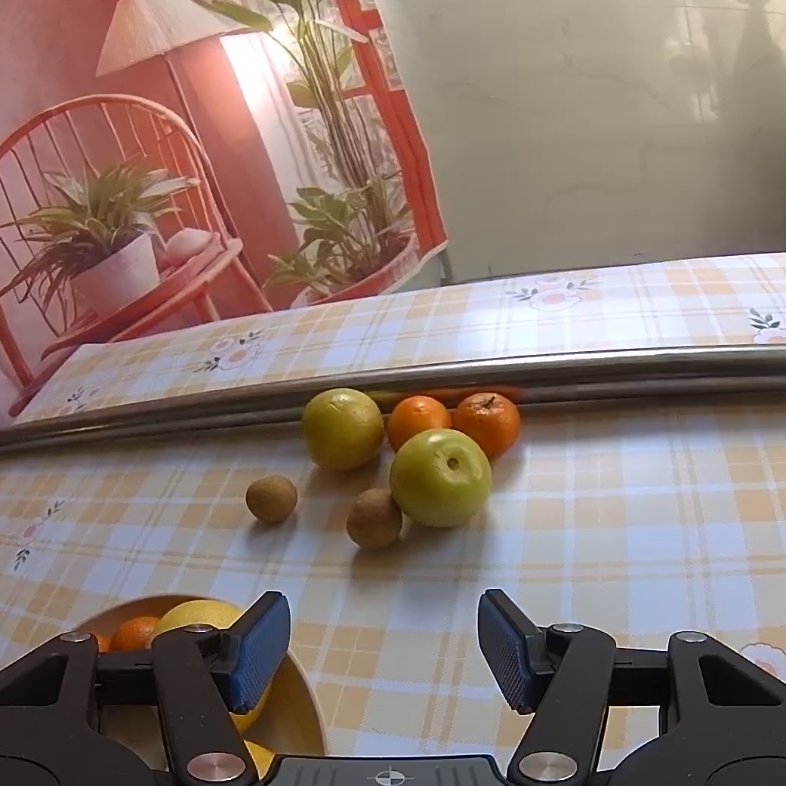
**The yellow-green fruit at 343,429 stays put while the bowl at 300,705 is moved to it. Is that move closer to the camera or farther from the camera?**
farther

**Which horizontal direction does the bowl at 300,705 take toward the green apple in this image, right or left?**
right

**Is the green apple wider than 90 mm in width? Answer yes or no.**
no

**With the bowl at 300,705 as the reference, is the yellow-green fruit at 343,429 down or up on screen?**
up

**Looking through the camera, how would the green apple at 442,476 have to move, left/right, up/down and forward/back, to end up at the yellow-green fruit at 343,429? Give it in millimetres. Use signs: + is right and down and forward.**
(-48, -25, 52)

